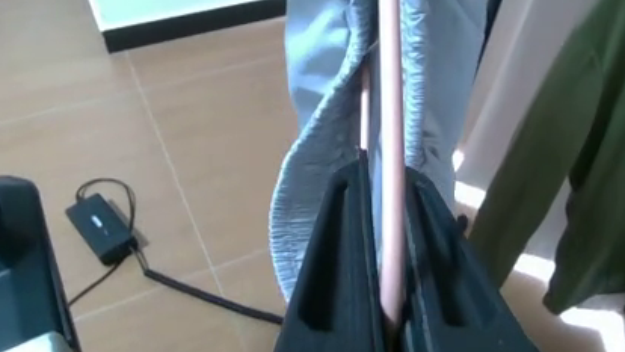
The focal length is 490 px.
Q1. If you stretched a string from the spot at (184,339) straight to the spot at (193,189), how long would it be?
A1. Best guess: 46.1 cm.

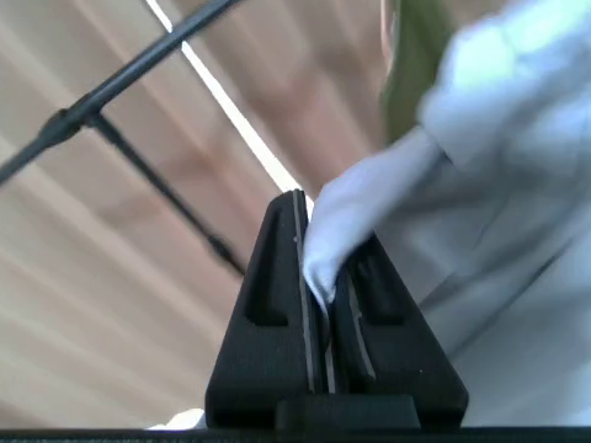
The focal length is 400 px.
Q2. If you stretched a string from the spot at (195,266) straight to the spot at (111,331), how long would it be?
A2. Best guess: 35.3 cm.

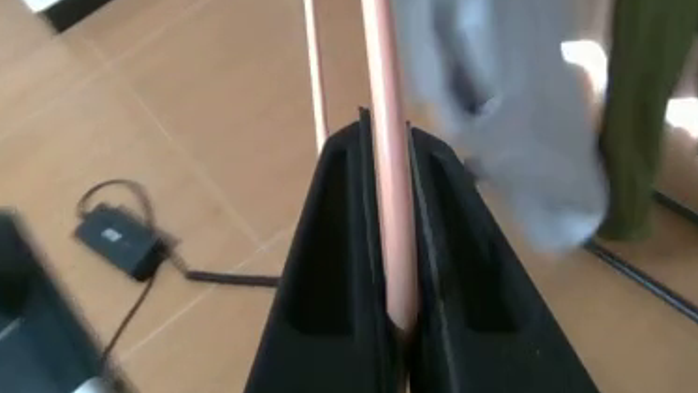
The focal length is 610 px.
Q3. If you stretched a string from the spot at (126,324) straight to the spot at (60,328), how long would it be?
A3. Best guess: 82.4 cm.

